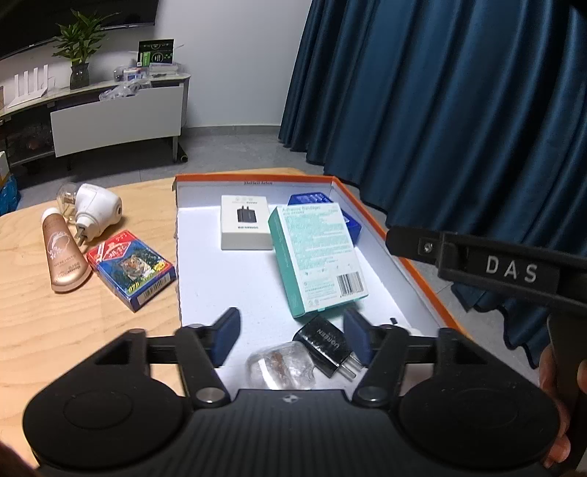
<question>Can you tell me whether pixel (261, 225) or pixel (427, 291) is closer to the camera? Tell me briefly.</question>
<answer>Should be pixel (427, 291).</answer>
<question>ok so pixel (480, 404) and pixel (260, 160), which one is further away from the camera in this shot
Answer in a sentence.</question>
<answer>Pixel (260, 160) is farther.</answer>
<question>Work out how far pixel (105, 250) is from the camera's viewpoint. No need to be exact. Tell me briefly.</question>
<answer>Approximately 24 cm.</answer>
